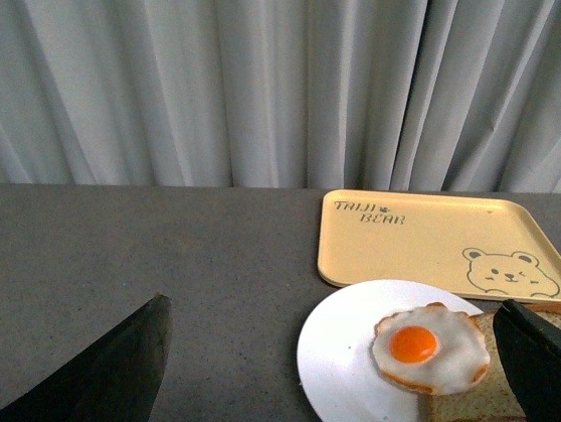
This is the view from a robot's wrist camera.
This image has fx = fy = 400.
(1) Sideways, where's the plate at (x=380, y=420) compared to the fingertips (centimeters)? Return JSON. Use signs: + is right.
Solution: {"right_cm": 6.3}
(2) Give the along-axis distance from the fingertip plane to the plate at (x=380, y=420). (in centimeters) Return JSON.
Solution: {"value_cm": 12.9}
